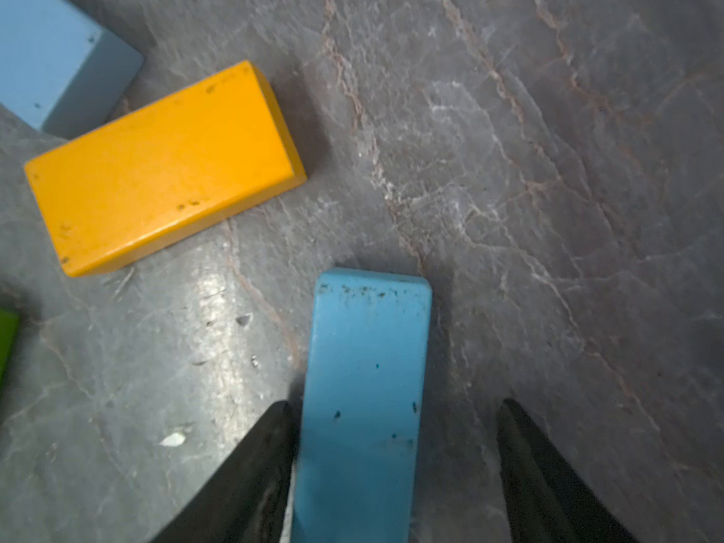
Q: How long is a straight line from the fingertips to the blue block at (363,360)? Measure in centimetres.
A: 2.4
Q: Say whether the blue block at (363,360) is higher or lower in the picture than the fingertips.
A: higher
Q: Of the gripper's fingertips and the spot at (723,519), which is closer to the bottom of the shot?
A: the spot at (723,519)
